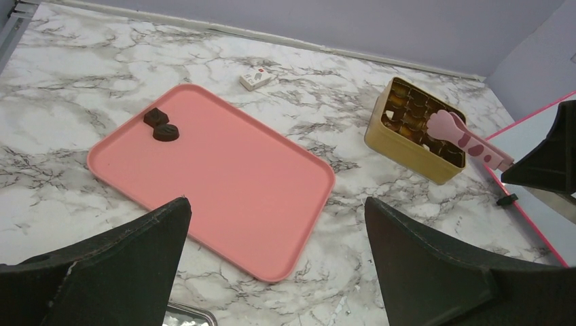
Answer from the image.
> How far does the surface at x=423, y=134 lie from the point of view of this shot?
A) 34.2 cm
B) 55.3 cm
B
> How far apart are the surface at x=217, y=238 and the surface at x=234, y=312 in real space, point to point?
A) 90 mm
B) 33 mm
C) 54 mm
A
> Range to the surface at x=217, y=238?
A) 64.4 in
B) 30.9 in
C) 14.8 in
C
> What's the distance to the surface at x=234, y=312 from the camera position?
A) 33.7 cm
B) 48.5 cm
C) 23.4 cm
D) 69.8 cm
A
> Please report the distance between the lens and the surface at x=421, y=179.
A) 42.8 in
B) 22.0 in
B
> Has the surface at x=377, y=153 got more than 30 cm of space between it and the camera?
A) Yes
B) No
A
